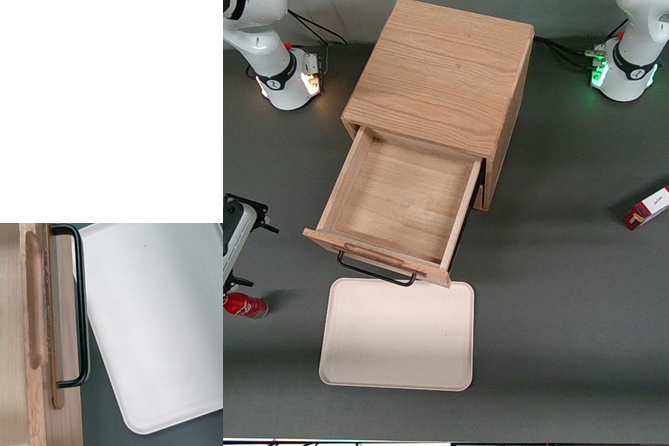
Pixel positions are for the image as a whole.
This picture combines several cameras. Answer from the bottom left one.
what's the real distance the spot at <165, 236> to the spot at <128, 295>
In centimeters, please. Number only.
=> 12.4
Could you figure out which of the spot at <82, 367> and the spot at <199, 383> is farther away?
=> spot at <199, 383>
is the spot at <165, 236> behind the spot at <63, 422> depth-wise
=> Yes.
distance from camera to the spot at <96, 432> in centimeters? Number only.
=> 57.1
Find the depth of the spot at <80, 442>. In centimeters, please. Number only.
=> 43.3
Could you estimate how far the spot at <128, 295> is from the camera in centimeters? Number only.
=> 60.0
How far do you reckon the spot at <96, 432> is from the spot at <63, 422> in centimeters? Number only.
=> 23.9
